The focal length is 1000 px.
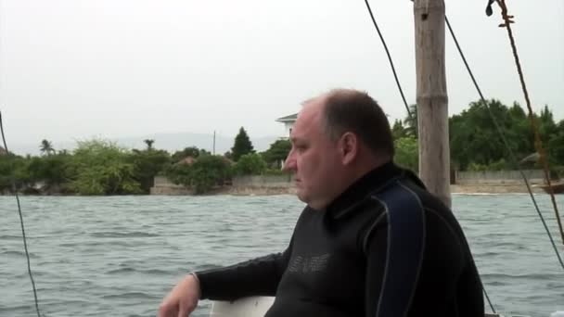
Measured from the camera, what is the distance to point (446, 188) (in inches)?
141

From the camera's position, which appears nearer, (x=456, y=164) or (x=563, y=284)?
(x=563, y=284)

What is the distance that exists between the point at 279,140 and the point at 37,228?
5013 cm

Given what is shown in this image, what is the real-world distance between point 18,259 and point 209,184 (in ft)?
173

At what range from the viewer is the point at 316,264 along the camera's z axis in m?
1.94

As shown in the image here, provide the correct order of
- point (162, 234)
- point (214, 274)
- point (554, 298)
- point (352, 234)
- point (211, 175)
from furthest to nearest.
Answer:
point (211, 175) → point (162, 234) → point (554, 298) → point (214, 274) → point (352, 234)

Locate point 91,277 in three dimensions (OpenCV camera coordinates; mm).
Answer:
(-2670, 1670, 13992)

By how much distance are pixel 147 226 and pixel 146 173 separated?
48455mm

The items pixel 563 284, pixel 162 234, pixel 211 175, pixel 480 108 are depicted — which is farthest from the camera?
pixel 211 175

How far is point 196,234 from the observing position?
933 inches

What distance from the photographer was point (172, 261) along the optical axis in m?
15.9

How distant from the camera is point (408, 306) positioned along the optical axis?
1716mm

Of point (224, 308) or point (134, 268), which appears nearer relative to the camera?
point (224, 308)

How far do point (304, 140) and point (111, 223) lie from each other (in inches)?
1095

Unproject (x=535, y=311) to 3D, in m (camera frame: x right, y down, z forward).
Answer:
(2.05, 1.24, 8.06)

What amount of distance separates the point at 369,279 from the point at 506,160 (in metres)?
57.7

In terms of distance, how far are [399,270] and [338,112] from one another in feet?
1.19

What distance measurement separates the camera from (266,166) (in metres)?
74.4

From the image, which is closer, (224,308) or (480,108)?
(224,308)

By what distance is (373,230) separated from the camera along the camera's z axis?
5.84 feet

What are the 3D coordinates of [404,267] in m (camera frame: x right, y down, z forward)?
(0.21, 0.19, 1.71)

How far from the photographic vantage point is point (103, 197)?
215 ft

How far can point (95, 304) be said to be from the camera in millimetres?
10852
